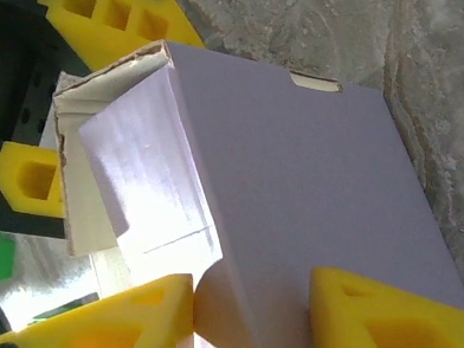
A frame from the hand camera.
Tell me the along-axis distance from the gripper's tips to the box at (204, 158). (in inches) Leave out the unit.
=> 0.4
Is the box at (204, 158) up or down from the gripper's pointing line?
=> up
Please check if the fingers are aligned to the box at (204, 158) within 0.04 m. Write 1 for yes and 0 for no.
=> 1
